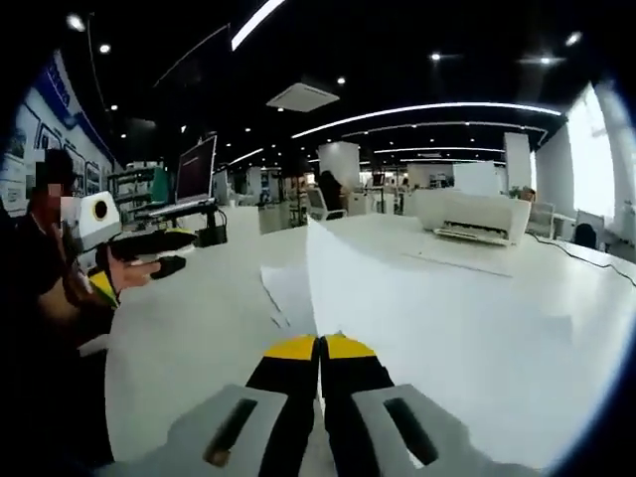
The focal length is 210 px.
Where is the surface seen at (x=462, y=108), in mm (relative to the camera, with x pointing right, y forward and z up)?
(3246, 3166, 2990)

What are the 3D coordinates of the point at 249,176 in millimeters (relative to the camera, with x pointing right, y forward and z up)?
(-1791, 5066, 1686)

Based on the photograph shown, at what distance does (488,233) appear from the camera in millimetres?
531

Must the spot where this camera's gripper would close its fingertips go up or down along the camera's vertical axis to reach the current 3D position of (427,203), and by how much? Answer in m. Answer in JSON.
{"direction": "up", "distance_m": 0.187}

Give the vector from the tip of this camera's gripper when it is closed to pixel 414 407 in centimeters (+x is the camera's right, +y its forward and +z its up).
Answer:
(1.9, -8.3, 0.3)

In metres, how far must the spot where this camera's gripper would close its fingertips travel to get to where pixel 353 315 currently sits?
0.12

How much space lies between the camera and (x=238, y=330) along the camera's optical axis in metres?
0.21

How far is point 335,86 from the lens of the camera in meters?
2.89

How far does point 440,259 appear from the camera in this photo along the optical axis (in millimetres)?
399

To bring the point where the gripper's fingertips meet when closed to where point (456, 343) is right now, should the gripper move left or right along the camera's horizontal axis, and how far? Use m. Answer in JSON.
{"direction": "right", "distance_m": 0.131}

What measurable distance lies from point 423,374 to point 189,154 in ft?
3.44

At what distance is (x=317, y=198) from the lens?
3015 millimetres

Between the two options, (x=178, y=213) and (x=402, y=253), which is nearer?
(x=402, y=253)

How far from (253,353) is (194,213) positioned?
0.65m

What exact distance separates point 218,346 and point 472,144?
694.0cm

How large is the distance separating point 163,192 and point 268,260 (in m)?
1.35

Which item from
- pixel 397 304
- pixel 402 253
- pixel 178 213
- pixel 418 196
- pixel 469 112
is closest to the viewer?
pixel 397 304

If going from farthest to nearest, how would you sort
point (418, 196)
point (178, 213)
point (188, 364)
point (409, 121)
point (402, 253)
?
point (409, 121) → point (418, 196) → point (178, 213) → point (402, 253) → point (188, 364)

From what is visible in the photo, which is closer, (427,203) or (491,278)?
(491,278)

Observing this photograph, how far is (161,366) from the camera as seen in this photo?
0.14 m

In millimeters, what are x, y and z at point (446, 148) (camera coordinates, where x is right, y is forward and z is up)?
(3697, 4799, 2679)

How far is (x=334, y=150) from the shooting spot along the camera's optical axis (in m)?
5.39

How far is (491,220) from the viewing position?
514mm

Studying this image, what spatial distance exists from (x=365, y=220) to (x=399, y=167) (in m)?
5.24

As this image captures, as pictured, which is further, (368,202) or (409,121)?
(409,121)

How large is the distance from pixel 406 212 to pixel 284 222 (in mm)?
3326

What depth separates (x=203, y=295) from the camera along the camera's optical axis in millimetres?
293
